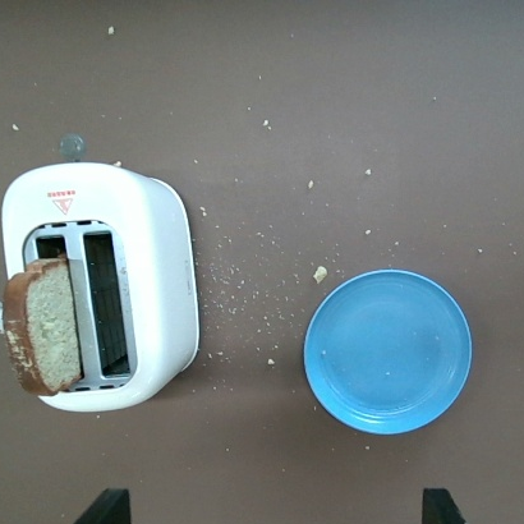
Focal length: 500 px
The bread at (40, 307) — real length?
106 mm
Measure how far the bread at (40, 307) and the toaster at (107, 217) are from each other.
93 mm
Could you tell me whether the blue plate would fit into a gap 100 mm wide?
no
